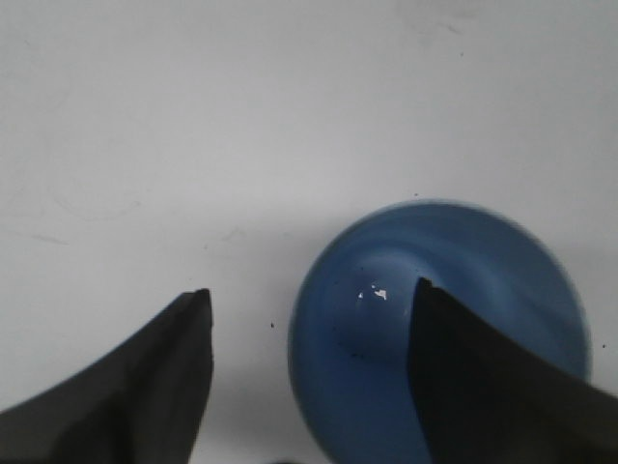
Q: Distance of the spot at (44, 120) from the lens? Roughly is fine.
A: 0.20 metres
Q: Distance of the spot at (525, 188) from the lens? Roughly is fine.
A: 0.20 metres
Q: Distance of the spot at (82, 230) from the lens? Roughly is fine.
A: 0.20 metres
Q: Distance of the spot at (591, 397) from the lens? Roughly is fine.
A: 0.07 metres
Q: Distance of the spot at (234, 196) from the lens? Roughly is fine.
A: 0.20 metres
